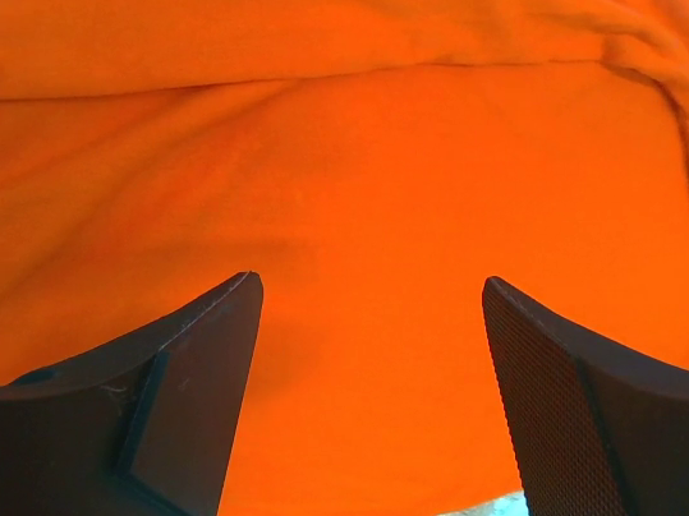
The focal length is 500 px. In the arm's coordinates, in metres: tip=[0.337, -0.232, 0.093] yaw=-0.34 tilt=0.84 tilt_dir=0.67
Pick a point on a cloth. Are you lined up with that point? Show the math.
Cloth: pixel (380, 114)
Spot straight below the gripper: (282, 240)
Gap right in the picture ~ 0.046 m
Gap up in the picture ~ 0.052 m
Picture right, in the arm's axes = (cos(yaw), sin(yaw)) = (cos(-0.34), sin(-0.34)) = (0.943, -0.333)
Picture up, in the arm's axes = (-sin(yaw), cos(yaw)) = (0.333, 0.943)
Move = gap right * picture right + gap up * picture up = 0.046 * (0.943, -0.333) + 0.052 * (0.333, 0.943) = (0.061, 0.034) m
Goal = tip + move = (0.337, -0.232) + (0.061, 0.034) = (0.398, -0.198) m
Distance to move = sqrt(0.061**2 + 0.034**2) = 0.070 m
Lined up (within 0.02 m)? 0.070 >= 0.02, so no
